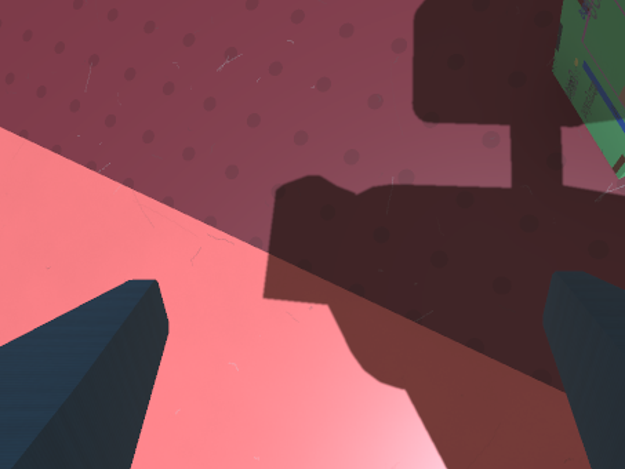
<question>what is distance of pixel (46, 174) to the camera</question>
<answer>I'd say 24.9 centimetres.</answer>
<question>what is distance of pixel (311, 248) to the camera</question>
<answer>I'd say 19.9 centimetres.</answer>
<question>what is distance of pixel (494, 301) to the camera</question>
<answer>I'd say 17.4 centimetres.</answer>
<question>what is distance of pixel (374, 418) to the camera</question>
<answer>I'd say 18.3 centimetres.</answer>
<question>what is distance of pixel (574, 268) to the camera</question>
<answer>I'd say 16.6 centimetres.</answer>
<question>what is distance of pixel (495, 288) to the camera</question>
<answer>I'd say 17.4 centimetres.</answer>
